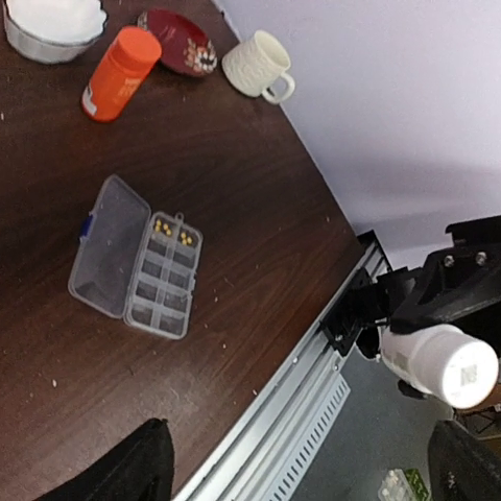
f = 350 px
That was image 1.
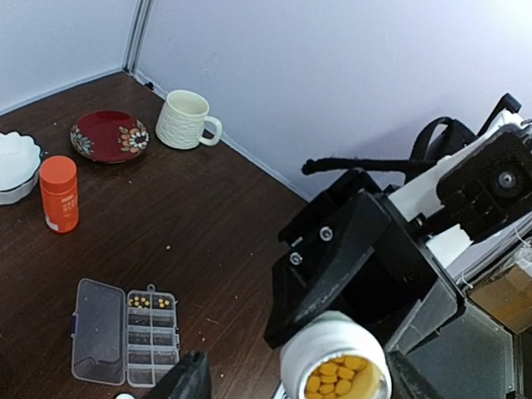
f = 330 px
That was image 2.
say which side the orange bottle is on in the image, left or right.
left

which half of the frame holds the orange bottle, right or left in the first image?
left

